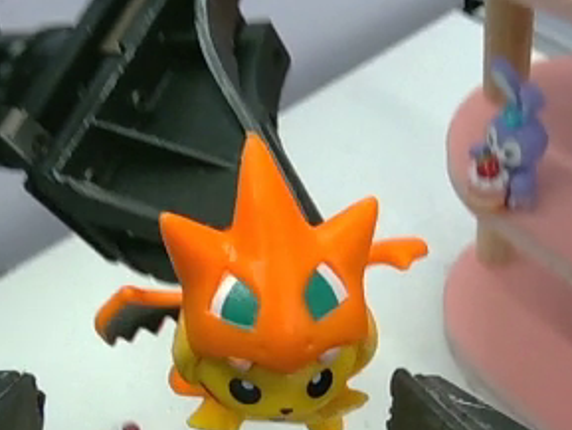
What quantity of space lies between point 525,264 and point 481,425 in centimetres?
56.0

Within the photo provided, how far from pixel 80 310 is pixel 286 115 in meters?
0.321

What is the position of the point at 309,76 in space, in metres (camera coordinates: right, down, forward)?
(0.027, -0.167, 0.962)

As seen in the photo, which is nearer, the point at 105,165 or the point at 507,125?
the point at 105,165

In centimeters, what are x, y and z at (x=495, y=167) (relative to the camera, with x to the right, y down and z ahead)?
(12.1, -2.7, 46.6)

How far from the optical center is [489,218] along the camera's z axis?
1.583 ft

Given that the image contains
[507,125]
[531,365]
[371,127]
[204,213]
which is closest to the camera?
[204,213]

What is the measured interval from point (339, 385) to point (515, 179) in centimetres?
34.0

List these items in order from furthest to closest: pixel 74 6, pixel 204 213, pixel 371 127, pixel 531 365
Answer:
pixel 371 127 → pixel 74 6 → pixel 531 365 → pixel 204 213

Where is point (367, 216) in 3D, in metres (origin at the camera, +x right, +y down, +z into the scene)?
(0.015, 0.001, 0.147)

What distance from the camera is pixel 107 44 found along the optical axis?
25.4 centimetres

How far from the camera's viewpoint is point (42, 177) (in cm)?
22.5

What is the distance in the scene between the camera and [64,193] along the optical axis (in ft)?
0.735

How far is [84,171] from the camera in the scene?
23.3 centimetres

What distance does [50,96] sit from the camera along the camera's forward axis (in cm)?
24.1

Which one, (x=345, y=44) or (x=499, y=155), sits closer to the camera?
(x=499, y=155)

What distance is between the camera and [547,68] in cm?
56.2

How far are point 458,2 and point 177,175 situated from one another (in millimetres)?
890

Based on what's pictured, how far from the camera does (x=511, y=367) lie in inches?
23.04

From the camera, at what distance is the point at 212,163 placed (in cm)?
21.9

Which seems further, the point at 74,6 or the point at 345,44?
the point at 345,44
